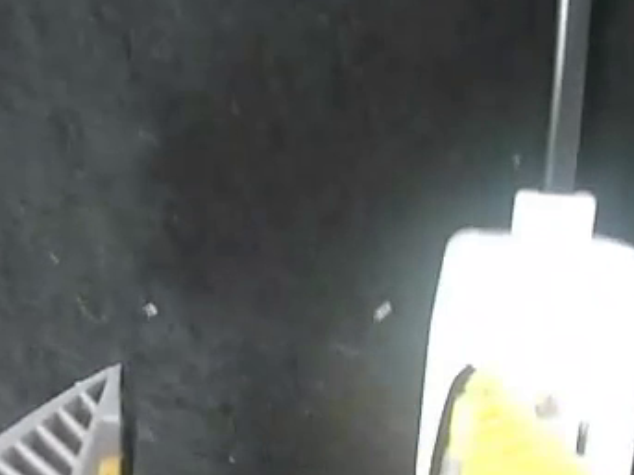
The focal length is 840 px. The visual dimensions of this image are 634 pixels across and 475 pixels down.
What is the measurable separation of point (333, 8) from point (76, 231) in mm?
56

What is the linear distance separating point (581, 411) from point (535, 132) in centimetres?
4.5

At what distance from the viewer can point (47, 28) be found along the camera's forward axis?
133mm

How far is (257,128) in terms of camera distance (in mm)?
140

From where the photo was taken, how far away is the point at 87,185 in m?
0.139

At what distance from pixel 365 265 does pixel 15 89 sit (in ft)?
0.215

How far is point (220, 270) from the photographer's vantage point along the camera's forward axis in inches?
5.67

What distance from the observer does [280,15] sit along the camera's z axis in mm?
137

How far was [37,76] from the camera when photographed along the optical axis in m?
0.135

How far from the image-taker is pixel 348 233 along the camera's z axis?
0.145 metres

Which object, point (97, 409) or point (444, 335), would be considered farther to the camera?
point (444, 335)

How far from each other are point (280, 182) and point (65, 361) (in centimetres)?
5.0

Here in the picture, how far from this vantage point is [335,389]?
15.0 centimetres

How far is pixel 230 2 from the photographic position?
0.135 meters

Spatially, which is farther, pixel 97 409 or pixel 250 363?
pixel 250 363

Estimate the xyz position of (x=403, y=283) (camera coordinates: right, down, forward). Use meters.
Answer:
(0.015, 0.008, 0.147)

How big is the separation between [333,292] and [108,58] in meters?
0.055

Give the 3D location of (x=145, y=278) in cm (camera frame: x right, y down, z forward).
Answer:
(-3.0, 0.7, 14.3)

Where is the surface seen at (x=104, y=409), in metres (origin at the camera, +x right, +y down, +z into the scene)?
(-0.029, 0.024, 0.112)
